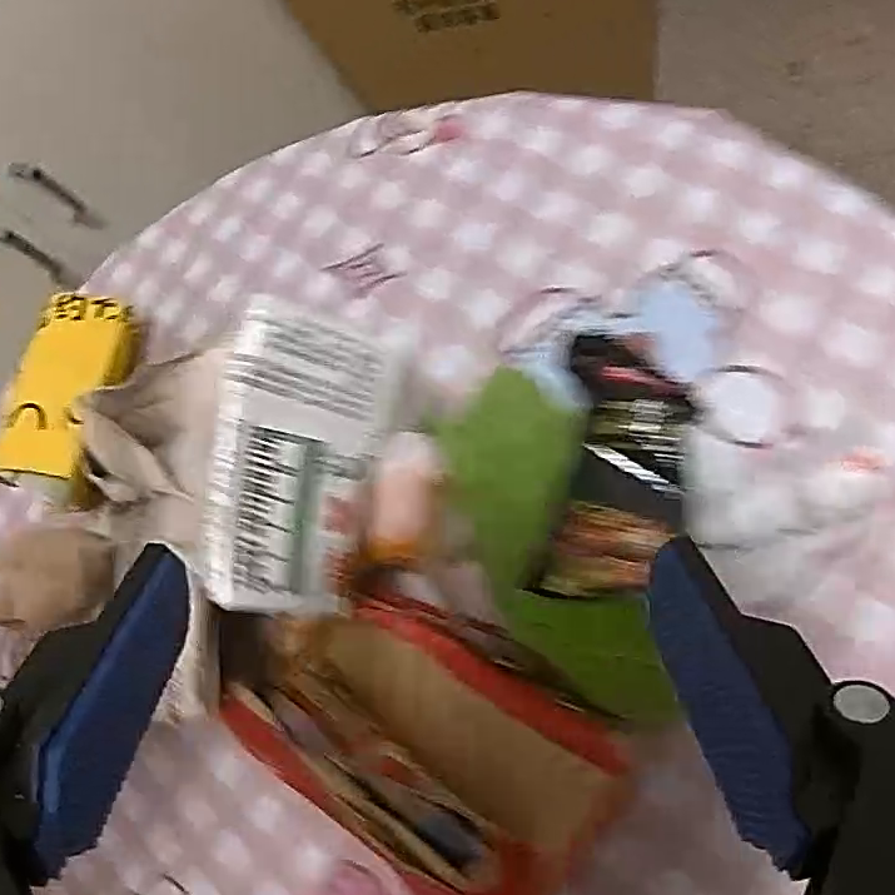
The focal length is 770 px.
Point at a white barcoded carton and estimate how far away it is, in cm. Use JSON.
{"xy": [291, 456], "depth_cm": 18.7}
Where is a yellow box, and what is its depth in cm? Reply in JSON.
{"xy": [64, 393], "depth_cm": 30.5}
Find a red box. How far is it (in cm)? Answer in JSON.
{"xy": [452, 767], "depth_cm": 18.4}
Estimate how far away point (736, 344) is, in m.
0.235
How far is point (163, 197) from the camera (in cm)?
86.2
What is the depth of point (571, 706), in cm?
19.1
